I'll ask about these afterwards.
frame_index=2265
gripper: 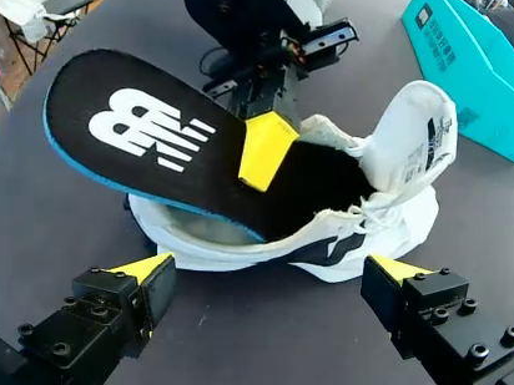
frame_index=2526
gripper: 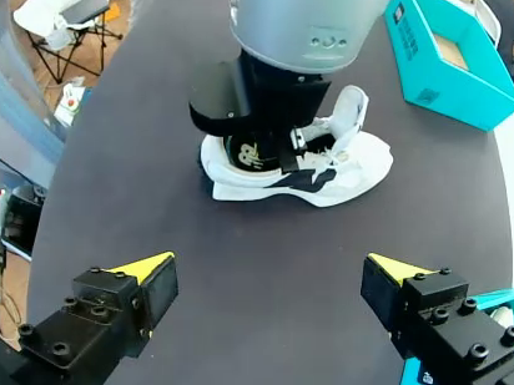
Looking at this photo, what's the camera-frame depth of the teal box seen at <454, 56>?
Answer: About 21.7 inches from the camera.
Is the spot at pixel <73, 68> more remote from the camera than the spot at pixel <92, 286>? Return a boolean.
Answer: true
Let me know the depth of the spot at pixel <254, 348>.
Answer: Roughly 12.8 inches from the viewpoint.
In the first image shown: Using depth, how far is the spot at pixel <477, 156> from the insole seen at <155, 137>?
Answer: Best guess: 19.6 inches.
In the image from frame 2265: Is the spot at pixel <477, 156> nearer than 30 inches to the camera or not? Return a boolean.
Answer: true
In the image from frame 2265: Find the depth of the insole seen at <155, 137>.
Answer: I'd say 3.9 inches.
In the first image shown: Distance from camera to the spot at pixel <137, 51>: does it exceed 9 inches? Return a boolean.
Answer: true
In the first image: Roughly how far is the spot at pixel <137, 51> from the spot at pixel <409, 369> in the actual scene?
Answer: I'd say 20.9 inches.
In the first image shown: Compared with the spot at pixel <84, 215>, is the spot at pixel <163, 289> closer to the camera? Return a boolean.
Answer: true
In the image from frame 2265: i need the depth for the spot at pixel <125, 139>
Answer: Estimated at 3.6 inches.
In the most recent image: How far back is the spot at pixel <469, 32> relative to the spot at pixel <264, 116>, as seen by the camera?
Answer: The spot at pixel <469, 32> is 11.3 inches farther back.
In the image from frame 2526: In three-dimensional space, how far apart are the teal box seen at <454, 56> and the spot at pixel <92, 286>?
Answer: Roughly 36.4 inches in a straight line.
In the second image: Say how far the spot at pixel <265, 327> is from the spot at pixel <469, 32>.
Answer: 37.4 inches
